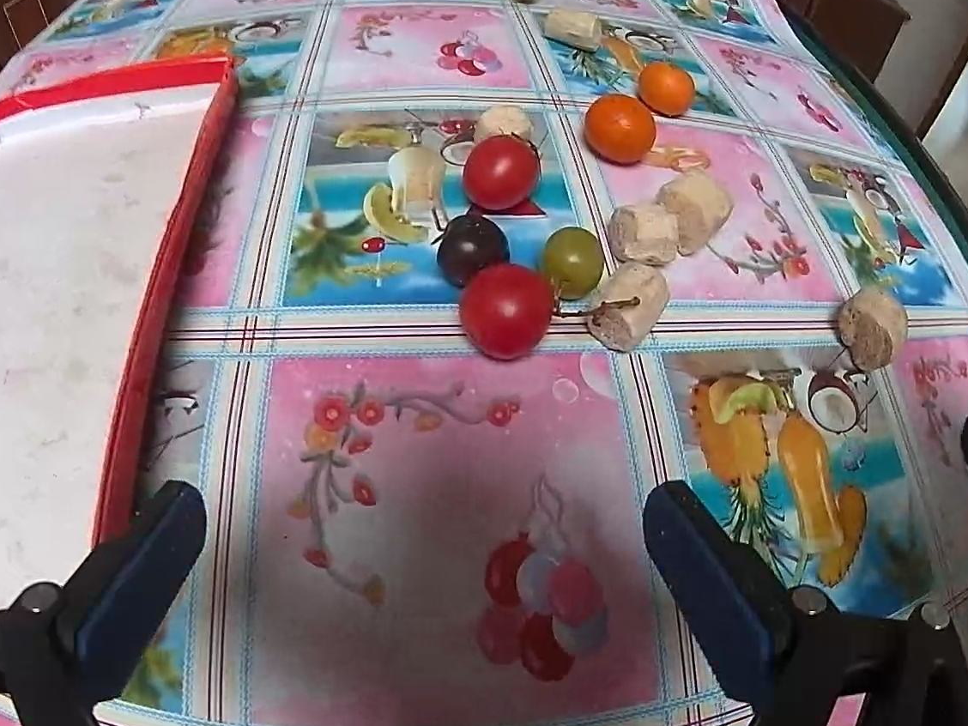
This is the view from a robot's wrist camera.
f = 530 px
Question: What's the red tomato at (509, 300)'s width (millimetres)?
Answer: approx. 30 millimetres

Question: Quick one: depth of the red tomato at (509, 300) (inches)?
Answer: approx. 6.5 inches

